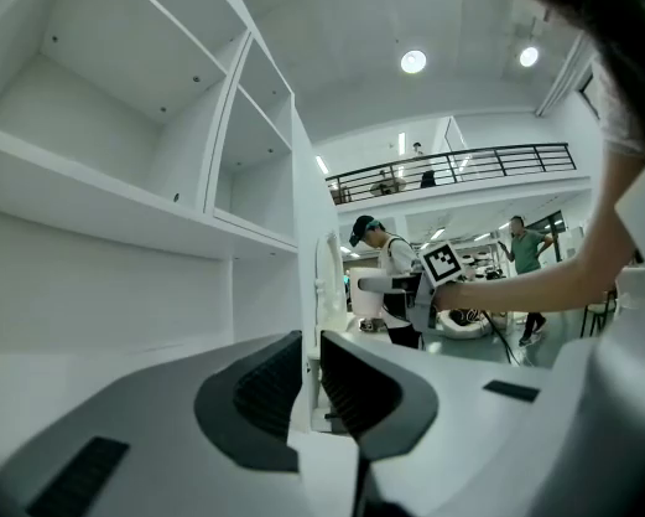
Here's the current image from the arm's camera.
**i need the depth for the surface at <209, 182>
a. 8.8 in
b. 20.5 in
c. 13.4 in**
a

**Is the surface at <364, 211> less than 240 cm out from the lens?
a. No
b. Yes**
a

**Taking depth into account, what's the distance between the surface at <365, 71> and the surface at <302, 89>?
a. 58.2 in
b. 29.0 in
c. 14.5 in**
a

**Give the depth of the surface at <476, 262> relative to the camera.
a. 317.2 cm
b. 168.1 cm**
a

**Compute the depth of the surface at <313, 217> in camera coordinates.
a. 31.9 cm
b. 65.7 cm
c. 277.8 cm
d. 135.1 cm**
d

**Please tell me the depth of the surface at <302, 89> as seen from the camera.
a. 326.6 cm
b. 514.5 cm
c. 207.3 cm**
a

